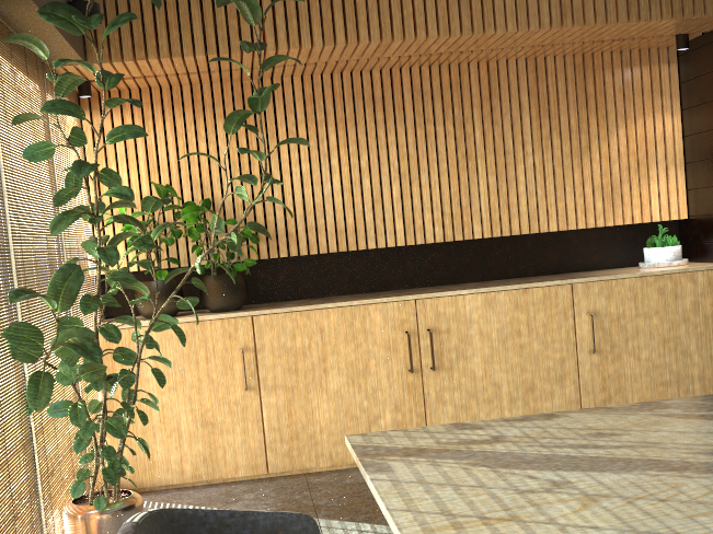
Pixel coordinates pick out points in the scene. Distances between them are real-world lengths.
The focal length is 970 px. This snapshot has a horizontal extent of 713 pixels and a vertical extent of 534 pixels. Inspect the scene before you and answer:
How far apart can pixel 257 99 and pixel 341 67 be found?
265 cm

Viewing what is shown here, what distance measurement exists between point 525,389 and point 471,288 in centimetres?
88

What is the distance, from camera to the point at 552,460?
3320 millimetres

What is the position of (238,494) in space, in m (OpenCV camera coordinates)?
(-0.85, 1.62, 6.86)

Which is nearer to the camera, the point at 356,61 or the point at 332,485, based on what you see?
the point at 332,485

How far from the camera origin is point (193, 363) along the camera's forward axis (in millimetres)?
7160

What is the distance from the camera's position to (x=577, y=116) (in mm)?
8144

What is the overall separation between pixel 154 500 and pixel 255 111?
319cm

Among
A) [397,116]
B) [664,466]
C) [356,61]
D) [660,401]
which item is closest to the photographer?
[664,466]

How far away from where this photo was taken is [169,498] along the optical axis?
6.90 m

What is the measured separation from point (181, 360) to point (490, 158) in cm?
299

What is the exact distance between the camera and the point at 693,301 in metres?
7.61

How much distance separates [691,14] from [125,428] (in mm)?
4849

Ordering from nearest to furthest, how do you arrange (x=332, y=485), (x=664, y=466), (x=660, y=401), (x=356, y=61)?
(x=664, y=466), (x=660, y=401), (x=332, y=485), (x=356, y=61)

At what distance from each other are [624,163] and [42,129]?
4687mm

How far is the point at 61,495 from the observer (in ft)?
17.7

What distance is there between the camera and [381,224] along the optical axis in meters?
7.92

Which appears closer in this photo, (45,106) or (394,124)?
(45,106)

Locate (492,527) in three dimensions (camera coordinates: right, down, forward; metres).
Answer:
(0.37, 0.71, 2.63)

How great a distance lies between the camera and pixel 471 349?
741cm

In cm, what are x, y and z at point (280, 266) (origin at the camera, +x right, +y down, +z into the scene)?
(-63, 0, 803)

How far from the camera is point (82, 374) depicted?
4904 mm

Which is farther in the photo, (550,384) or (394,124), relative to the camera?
(394,124)
